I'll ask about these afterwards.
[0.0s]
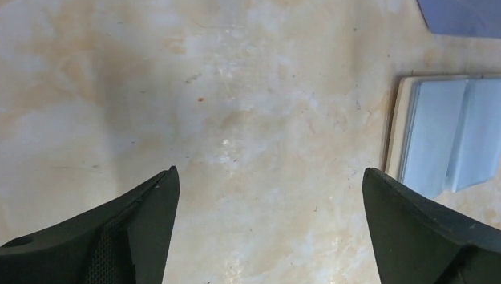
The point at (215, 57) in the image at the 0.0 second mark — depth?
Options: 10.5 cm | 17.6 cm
17.6 cm
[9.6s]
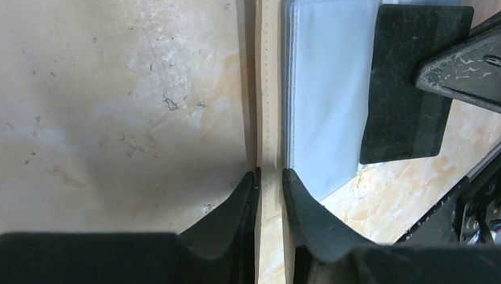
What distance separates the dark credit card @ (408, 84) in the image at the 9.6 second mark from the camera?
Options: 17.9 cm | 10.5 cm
17.9 cm
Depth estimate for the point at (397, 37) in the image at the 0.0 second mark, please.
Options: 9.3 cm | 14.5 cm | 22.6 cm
22.6 cm
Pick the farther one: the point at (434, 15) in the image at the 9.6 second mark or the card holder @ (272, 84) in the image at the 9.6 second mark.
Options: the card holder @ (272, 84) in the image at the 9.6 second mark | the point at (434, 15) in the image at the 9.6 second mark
the point at (434, 15) in the image at the 9.6 second mark
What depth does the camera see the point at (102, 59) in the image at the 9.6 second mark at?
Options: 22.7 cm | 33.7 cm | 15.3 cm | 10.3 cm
10.3 cm
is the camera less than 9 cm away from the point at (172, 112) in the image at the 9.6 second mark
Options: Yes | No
No
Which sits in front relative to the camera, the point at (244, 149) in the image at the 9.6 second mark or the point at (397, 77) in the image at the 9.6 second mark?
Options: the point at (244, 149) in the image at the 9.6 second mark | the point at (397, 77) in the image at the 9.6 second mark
the point at (244, 149) in the image at the 9.6 second mark
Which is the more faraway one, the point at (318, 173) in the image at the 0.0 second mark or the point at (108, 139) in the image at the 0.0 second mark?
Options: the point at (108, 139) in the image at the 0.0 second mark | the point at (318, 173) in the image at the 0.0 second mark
the point at (318, 173) in the image at the 0.0 second mark
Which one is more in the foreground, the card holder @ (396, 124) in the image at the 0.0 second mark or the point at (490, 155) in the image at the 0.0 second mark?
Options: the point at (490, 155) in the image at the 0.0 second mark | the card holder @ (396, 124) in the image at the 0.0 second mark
the card holder @ (396, 124) in the image at the 0.0 second mark
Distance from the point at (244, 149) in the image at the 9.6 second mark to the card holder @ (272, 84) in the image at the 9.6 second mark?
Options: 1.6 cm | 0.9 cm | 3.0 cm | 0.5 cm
3.0 cm
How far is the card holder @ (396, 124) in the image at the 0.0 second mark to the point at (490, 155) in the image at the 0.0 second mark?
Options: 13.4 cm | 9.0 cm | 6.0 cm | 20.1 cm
13.4 cm
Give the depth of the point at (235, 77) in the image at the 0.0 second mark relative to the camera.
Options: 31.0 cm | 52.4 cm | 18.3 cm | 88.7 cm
18.3 cm
